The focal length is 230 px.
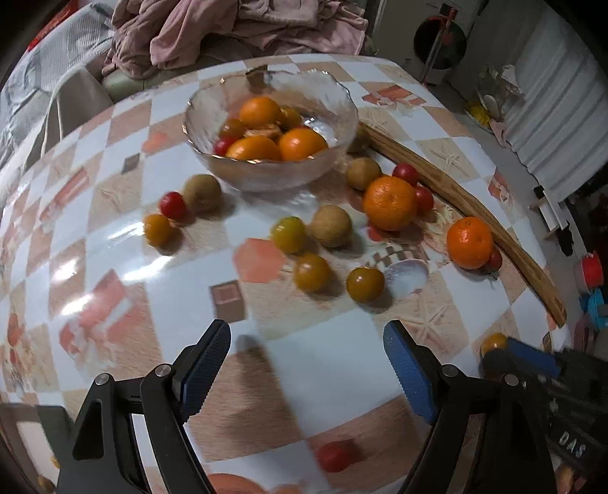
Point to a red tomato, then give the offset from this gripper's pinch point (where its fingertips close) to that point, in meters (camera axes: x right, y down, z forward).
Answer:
[334,455], offset (0.015, 0.070, -0.038)

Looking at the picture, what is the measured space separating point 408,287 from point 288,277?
3.16 inches

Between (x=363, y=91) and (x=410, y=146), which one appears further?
(x=363, y=91)

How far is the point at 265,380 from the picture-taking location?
12.0 centimetres

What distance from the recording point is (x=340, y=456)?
3.62 inches

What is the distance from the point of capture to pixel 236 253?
146 millimetres

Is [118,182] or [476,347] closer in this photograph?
[476,347]

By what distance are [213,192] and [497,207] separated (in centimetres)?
26.9

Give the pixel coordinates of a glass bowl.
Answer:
(342, 114)

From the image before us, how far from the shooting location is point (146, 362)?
114mm

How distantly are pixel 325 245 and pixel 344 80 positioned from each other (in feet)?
0.810

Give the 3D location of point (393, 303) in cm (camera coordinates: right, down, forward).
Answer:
(5.6, 2.9, 14.2)

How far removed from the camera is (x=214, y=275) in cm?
13.9

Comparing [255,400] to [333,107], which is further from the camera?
[333,107]

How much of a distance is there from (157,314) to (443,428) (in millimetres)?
158

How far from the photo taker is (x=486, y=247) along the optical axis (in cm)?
13.1

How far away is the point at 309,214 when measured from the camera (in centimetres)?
16.0

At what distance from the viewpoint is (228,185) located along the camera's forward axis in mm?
164

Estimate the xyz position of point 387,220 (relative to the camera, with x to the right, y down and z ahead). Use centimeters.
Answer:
(5.2, -2.5, 14.2)
